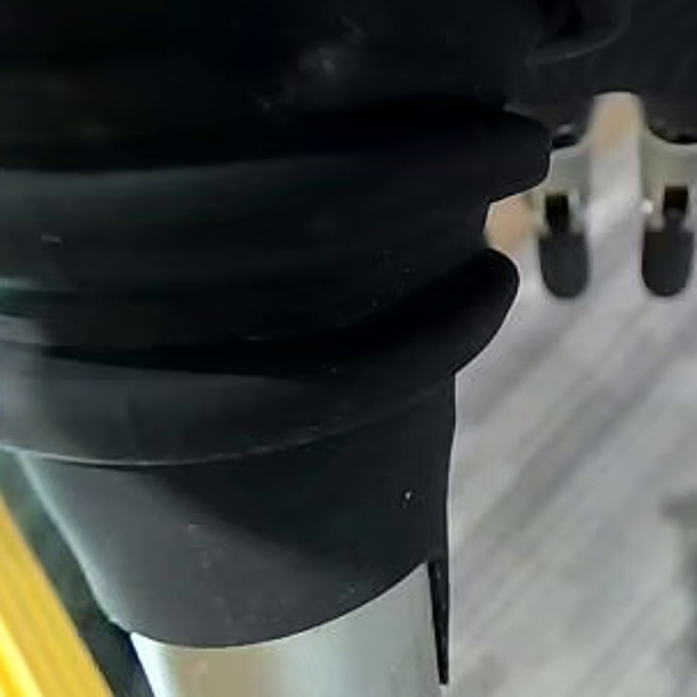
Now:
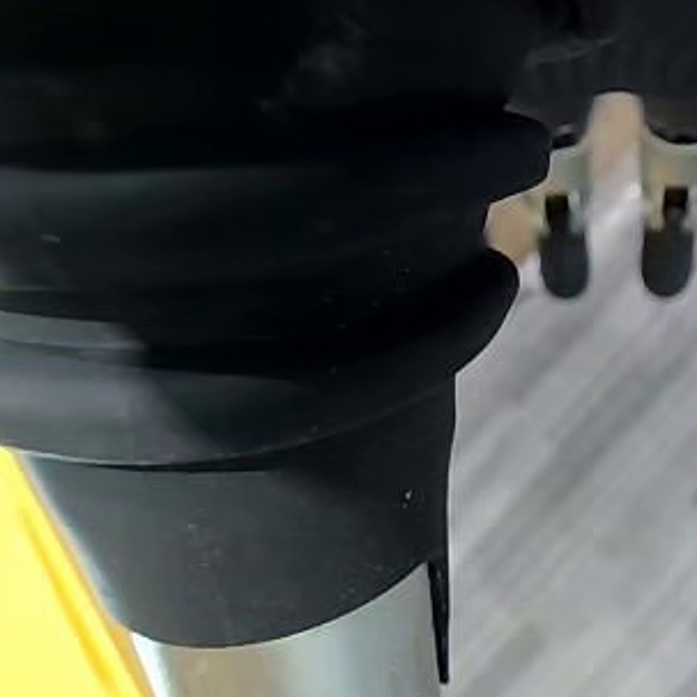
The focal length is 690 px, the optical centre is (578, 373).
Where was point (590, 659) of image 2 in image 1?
[553, 691]
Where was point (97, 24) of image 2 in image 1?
on the gripper
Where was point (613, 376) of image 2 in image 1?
[581, 395]
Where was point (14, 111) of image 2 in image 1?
on the gripper
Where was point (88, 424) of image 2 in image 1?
on the gripper
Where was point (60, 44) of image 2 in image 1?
on the gripper
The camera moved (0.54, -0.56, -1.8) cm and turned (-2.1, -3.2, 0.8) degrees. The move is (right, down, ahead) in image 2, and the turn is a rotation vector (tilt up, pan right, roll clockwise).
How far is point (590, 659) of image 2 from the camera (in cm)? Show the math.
In image 1: (553, 691)
Lens distortion: small
Without the rotation = (553, 691) rotated by (2.1, 3.2, -0.8) degrees = (596, 661)
Disparity in x = 596 - 590 = 6 px, too small to triangulate
Depth ≈ 57.3 cm
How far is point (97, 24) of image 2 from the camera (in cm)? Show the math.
In image 1: it moves with the camera, so can't triangulate
Depth ≈ 4.1 cm
